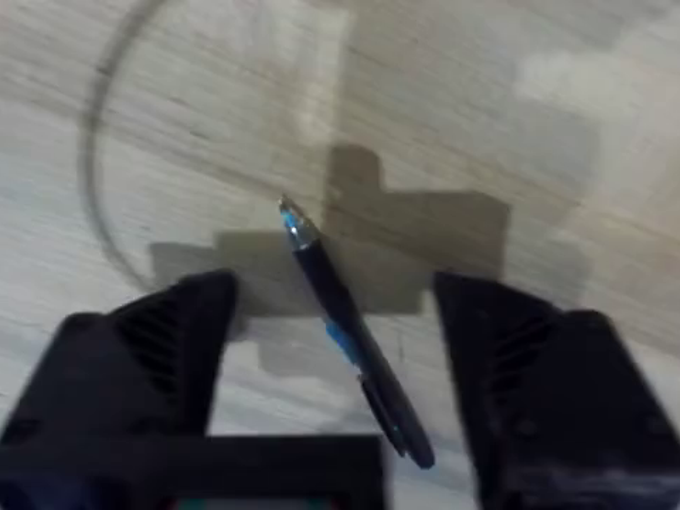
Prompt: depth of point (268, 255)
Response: Looks like 20.1 cm.

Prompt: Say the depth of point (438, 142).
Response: 18.1 cm or so.

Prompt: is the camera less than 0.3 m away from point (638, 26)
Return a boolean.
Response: True

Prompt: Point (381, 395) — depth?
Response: Estimated at 22.5 cm.

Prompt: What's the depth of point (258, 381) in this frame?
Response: 23.0 cm, roughly.

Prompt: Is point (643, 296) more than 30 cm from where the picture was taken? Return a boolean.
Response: False

